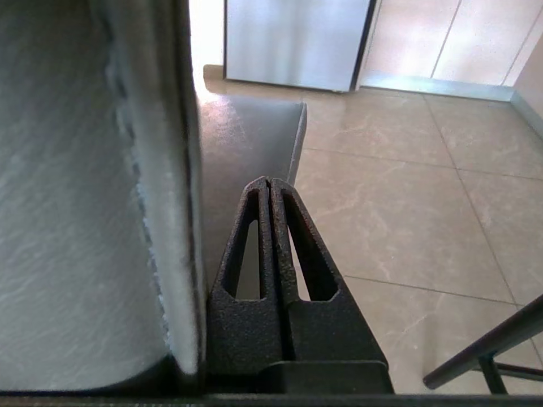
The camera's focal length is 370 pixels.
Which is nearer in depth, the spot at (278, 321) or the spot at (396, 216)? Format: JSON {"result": "spot at (278, 321)"}
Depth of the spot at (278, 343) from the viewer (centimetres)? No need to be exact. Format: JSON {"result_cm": 7}
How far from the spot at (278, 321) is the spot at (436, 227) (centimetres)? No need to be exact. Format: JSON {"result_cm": 123}
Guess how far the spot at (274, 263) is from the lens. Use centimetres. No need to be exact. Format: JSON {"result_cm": 9}
